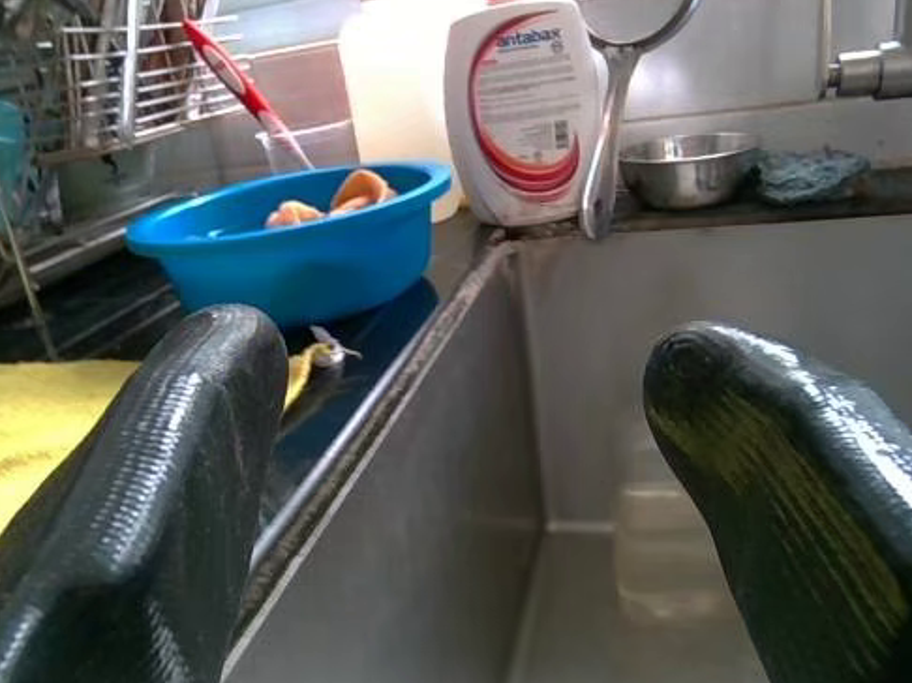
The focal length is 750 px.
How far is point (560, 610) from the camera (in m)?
0.473
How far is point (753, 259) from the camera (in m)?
0.435
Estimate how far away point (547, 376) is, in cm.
49.8
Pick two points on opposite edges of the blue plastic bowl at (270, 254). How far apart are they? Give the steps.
Real span: about 12.6 cm
Edge pixels: (168, 276), (432, 220)
Span in the image = sqrt((432 - 168)^2 + (276 - 220)^2) = 270 px
